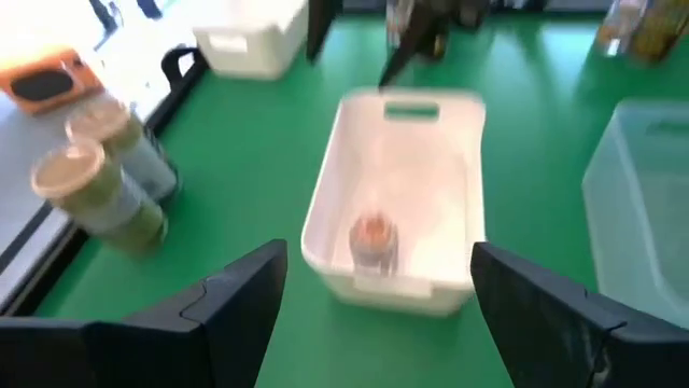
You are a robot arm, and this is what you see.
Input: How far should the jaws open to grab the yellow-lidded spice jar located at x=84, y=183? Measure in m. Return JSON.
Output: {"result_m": 0.059}
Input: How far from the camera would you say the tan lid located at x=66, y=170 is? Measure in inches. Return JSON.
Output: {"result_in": 11.2}
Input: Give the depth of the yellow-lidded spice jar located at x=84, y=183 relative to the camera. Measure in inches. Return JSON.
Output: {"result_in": 10.8}
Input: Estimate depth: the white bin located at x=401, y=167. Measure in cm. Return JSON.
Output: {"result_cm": 38.8}
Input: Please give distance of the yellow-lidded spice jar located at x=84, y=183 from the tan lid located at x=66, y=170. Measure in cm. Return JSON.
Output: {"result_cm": 2.7}
